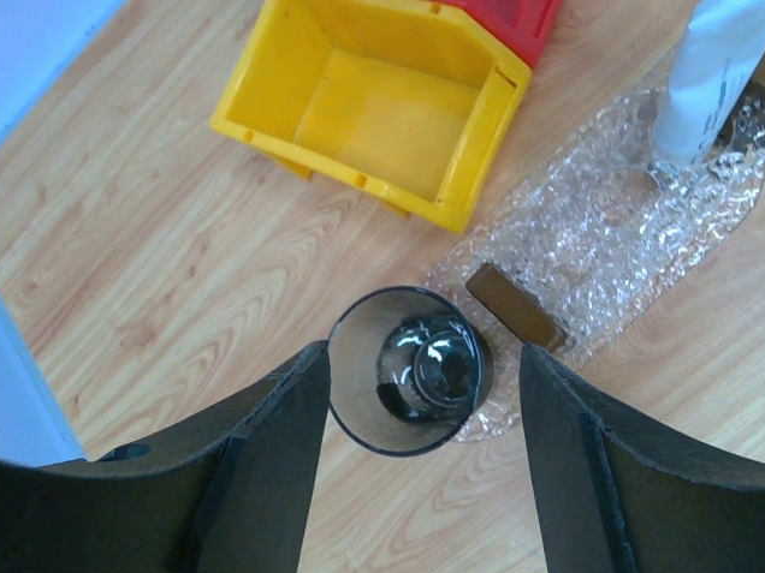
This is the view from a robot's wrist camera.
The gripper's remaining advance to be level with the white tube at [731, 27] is 4 inches.
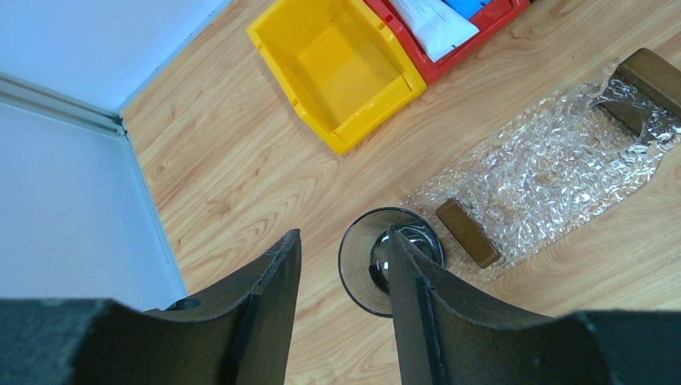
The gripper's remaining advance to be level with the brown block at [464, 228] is 3 inches.
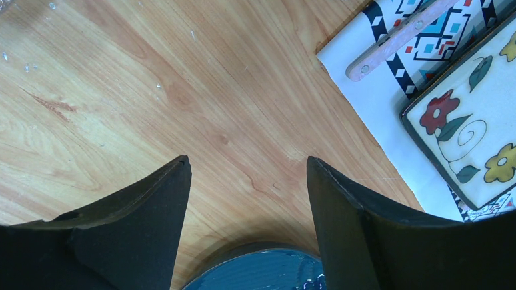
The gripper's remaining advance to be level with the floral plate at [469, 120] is 4 inches.
